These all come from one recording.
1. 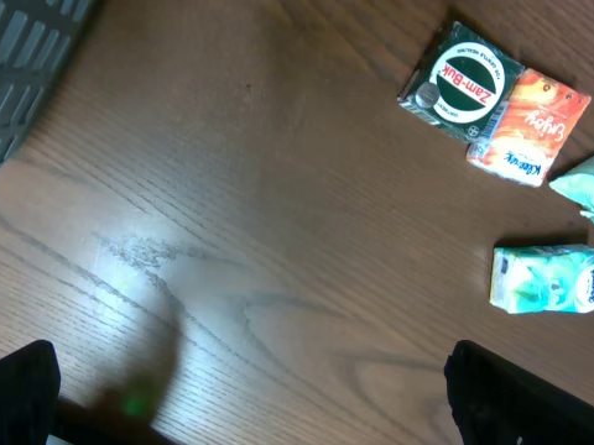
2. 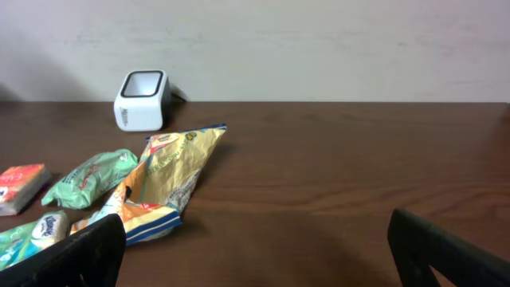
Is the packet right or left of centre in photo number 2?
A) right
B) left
B
